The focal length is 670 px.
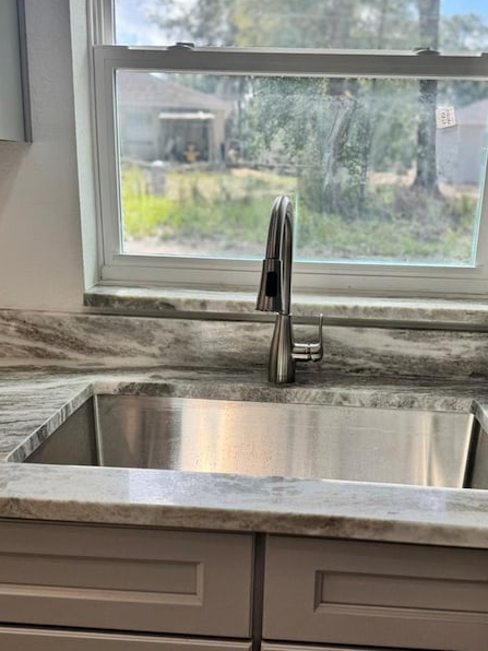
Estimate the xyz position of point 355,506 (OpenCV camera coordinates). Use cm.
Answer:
(15, 24, 89)

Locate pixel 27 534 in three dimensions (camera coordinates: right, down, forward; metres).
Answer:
(-0.30, 0.29, 0.95)

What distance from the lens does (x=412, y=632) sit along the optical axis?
0.92m

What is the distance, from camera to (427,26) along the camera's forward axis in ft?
4.79

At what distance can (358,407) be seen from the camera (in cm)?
138

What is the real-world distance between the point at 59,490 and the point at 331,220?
913mm

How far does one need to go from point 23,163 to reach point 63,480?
32.0 inches

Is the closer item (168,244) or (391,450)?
(391,450)

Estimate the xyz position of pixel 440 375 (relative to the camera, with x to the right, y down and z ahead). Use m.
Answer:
(0.44, 0.11, 1.48)

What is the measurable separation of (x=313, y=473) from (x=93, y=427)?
0.47 m

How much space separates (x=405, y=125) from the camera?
1.50 metres

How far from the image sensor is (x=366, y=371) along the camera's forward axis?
1.51 m

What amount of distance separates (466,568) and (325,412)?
0.53 metres

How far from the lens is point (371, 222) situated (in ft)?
5.10

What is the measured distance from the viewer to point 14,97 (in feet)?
4.66

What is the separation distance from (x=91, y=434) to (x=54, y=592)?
0.45 meters

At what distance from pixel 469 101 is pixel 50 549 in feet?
4.06

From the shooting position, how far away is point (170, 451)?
56.1 inches

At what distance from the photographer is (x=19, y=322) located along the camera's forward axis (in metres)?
1.57
